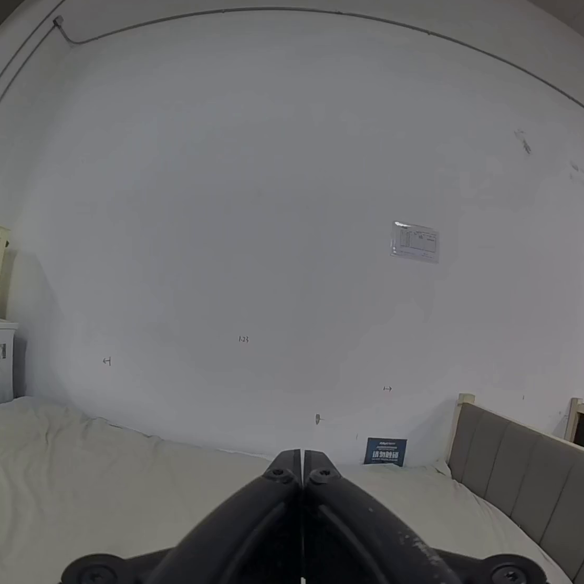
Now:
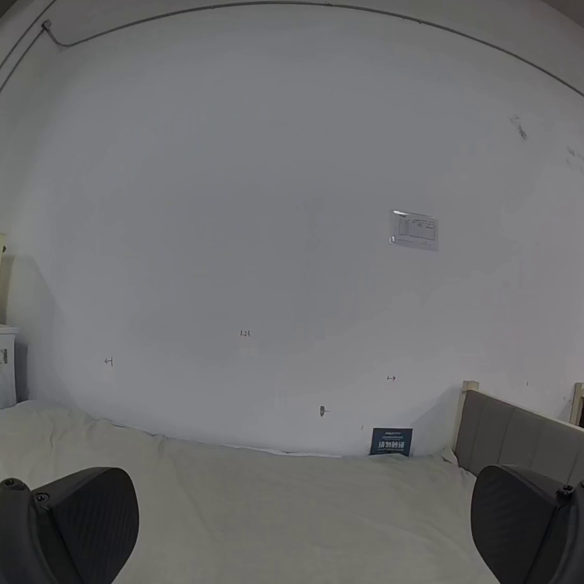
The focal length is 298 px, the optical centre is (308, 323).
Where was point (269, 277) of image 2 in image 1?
[269, 284]
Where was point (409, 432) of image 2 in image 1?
[404, 443]
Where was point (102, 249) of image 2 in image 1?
[105, 249]
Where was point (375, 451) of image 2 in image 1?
[369, 460]
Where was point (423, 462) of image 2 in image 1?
[416, 473]
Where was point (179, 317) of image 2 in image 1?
[179, 320]
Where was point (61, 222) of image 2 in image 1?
[65, 220]
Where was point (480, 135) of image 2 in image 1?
[485, 149]
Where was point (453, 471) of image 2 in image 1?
[446, 483]
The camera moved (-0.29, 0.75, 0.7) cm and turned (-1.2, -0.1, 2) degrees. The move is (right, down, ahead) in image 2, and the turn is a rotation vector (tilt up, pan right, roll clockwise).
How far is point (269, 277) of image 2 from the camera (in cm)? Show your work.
Same point in image 1: (269, 284)
Lens distortion: small
With the camera's turn undone = (269, 284) rotated by (1.2, 0.1, -2) degrees = (268, 279)
Shift in y = 279 - 277 = 2 px, too small to triangulate
Estimated depth ≈ 118.7 cm
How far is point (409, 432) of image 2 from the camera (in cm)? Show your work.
Same point in image 1: (404, 443)
Lens distortion: too large to triangulate
Estimated depth ≈ 118.2 cm
